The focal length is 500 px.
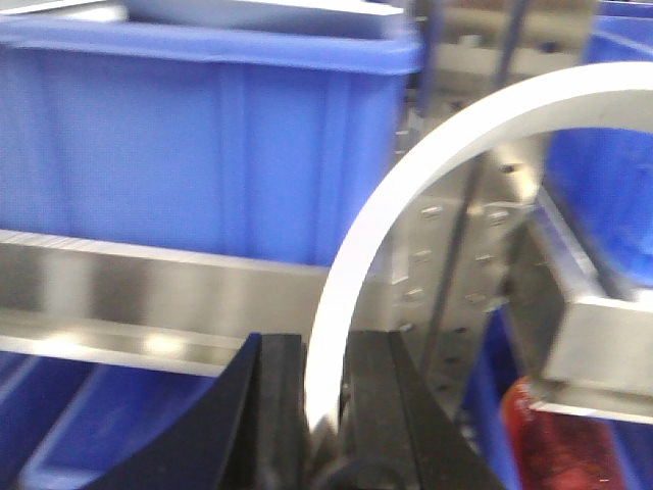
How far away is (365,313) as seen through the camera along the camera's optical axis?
1.386ft

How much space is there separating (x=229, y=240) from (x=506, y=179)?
0.234 meters

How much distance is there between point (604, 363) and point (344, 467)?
34.7 cm

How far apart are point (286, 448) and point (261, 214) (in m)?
0.278

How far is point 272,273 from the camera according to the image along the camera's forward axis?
1.138ft

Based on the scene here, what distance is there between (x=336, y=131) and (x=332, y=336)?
0.228 meters

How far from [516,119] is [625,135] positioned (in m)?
0.388

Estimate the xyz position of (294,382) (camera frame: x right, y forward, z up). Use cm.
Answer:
(-0.4, 9.6, -3.0)

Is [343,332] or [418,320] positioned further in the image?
[418,320]

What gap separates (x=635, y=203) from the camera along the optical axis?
0.417m

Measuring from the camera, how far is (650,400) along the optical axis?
368 mm

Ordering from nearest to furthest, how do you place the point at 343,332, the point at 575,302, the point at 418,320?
the point at 343,332, the point at 575,302, the point at 418,320

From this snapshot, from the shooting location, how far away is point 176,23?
39.0 cm

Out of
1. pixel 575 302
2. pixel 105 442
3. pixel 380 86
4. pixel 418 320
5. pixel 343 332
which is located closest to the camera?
pixel 343 332

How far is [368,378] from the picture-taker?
0.093m

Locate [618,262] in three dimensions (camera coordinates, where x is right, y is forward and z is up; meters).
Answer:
(0.254, 0.425, -0.033)

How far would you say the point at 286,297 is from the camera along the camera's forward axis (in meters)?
0.356

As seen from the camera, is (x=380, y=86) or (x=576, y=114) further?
(x=380, y=86)

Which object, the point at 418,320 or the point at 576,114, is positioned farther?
the point at 418,320

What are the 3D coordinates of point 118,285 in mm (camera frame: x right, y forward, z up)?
(-143, 373, -46)

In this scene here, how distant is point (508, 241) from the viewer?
45.8 centimetres

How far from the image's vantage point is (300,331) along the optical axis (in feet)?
1.223

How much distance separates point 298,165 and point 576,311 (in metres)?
0.217
